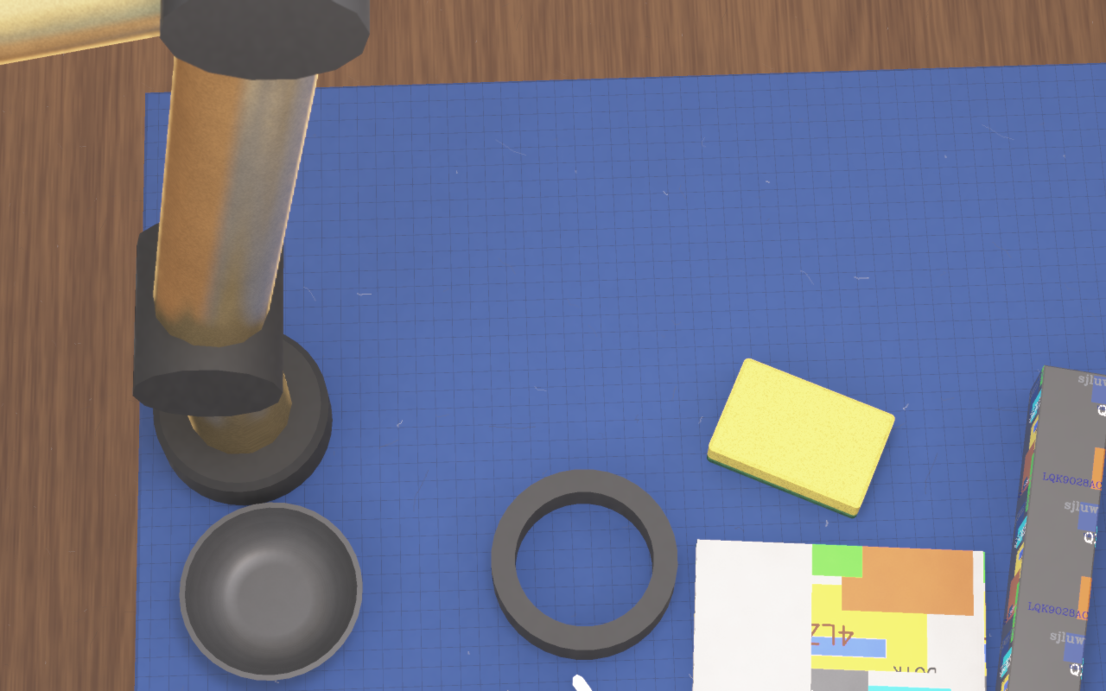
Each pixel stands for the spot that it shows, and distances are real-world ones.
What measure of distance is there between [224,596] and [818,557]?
32.8 centimetres

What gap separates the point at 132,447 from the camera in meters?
2.42

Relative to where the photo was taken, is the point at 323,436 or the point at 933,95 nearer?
the point at 323,436

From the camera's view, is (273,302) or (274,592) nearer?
(273,302)

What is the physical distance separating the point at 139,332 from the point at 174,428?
0.521 feet

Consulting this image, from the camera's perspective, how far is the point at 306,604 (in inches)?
56.86

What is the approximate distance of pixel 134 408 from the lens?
2436 mm

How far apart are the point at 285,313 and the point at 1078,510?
459mm

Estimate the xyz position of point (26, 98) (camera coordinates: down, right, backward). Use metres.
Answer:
(-0.239, -0.510, -2.541)

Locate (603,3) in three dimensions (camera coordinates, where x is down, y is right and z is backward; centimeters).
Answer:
(-33.6, 5.0, -257.6)

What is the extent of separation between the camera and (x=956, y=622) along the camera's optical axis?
56.50 inches

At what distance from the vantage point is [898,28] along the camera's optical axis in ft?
8.42

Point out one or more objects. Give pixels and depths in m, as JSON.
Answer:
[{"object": "sponge", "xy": [800, 438], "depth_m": 1.455}, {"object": "bowl", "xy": [270, 591], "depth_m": 1.447}]

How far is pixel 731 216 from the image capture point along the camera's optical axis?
5.006 ft

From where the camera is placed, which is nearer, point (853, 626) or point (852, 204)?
point (853, 626)

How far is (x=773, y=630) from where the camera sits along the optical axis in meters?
1.43

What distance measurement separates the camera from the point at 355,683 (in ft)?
4.70

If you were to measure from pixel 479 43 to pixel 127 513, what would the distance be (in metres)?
0.57
